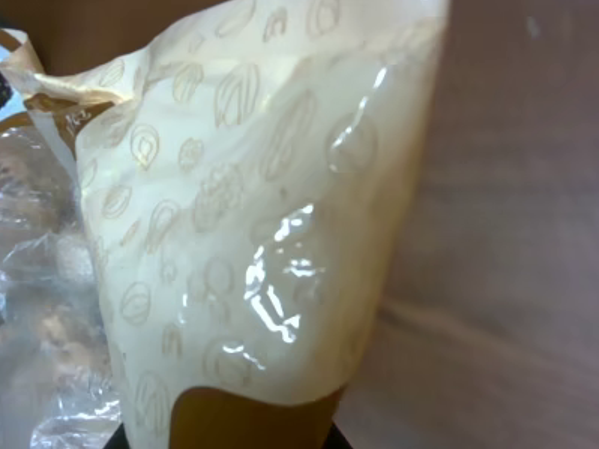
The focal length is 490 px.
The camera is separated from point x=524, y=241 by 27.9 cm.
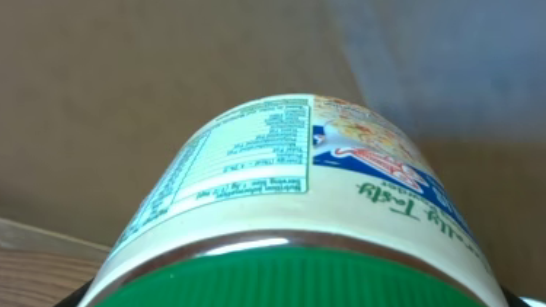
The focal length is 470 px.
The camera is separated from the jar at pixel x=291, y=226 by 6.0 cm.
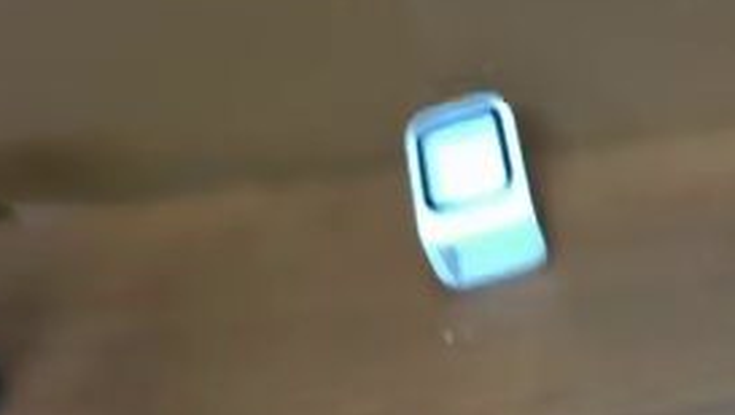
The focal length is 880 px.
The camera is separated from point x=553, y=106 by 73.4 cm.
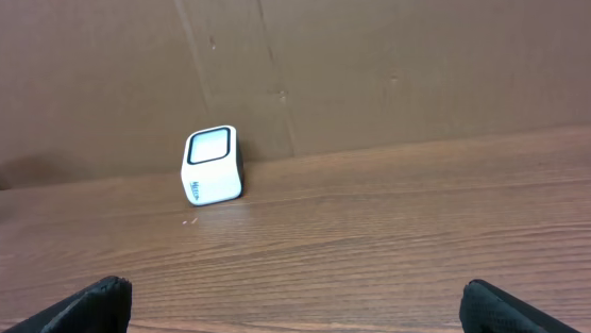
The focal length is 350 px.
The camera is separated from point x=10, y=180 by 87.9 cm.
